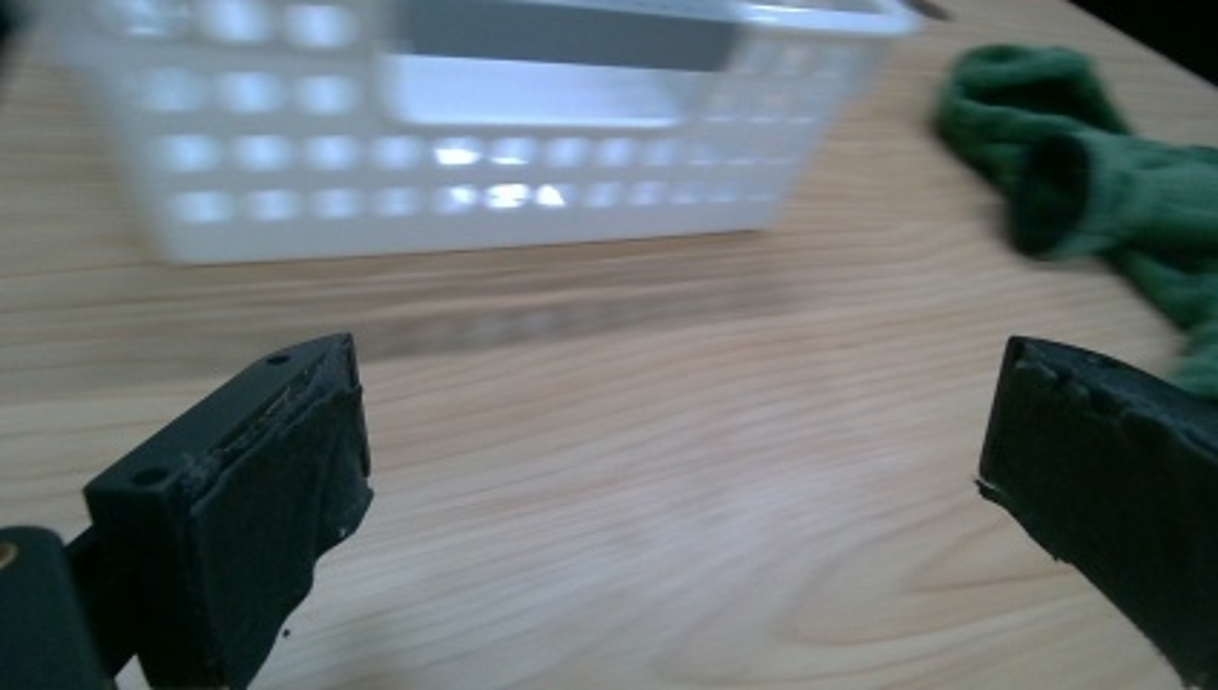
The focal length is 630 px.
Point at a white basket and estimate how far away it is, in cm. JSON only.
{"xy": [432, 130], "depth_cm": 15.8}
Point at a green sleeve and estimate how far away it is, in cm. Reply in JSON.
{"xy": [1104, 185], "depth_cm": 25.4}
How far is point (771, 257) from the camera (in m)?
0.228
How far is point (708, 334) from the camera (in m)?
0.193
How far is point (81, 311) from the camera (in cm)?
15.2
